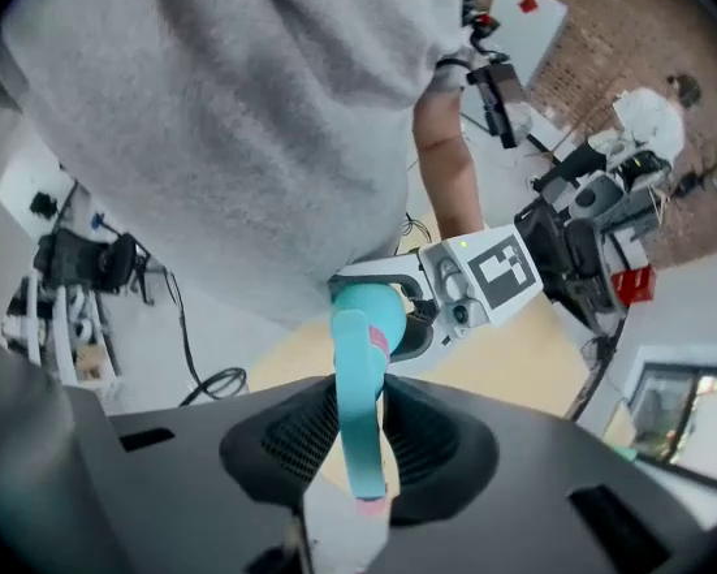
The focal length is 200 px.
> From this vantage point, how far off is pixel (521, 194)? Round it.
About 56 in.
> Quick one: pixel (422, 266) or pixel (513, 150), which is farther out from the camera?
Pixel (513, 150).
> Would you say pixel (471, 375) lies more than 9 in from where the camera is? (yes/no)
Yes.
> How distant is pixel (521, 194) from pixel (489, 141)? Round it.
About 27 in.
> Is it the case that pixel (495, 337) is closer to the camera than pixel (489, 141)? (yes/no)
Yes.
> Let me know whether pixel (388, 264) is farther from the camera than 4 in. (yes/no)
Yes.
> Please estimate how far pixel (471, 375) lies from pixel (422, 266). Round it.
About 23 in.
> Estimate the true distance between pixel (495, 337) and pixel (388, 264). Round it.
About 24 in.
